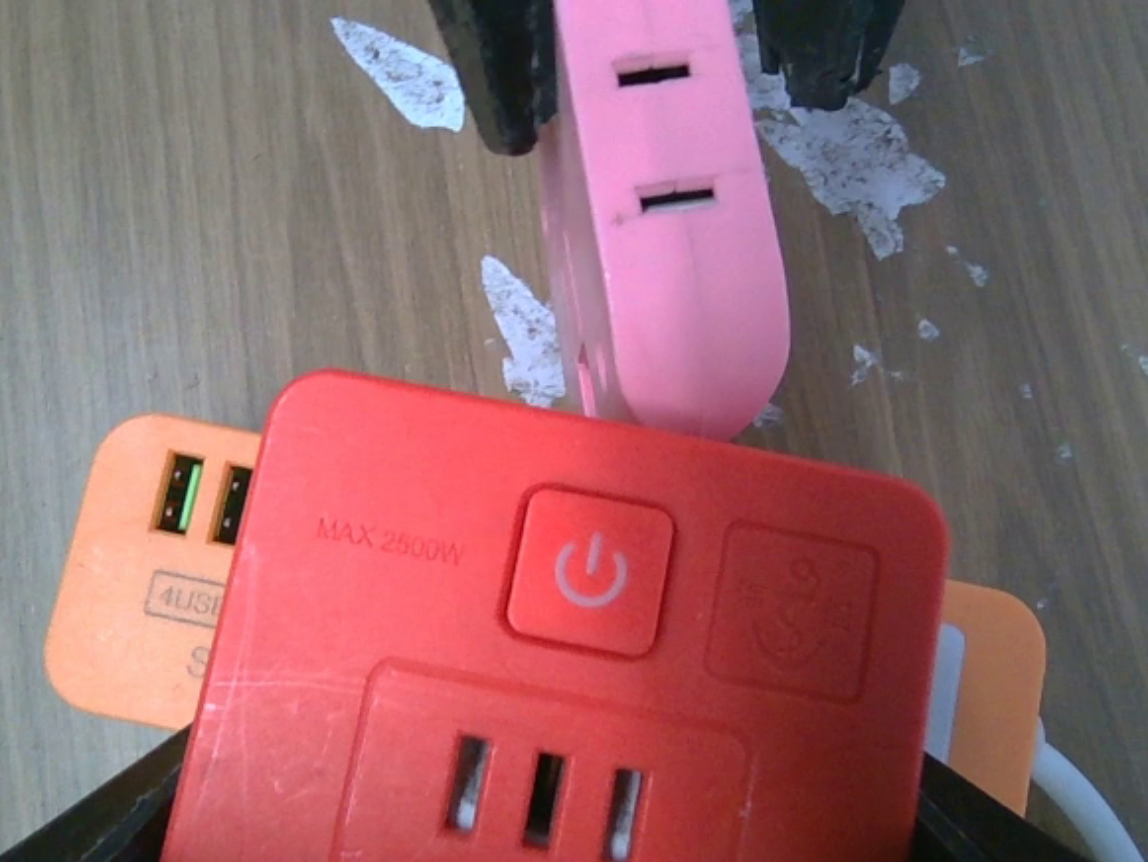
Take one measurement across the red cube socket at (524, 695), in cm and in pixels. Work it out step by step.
Real size ≈ 5.7 cm
Edge pixels: (212, 655), (921, 748)
Size in the image = √((921 − 212)² + (748 − 655)²) = 715 px
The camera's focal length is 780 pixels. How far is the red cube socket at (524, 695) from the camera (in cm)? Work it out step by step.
Depth = focal length × real size / size in the image = 780 × 5.7 / 715 = 6.2 cm
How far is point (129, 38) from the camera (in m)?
0.167
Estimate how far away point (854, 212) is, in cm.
17.0
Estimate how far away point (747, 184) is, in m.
0.074
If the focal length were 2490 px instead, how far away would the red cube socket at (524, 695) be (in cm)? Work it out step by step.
Depth = focal length × real size / size in the image = 2490 × 5.7 / 715 = 19.9 cm
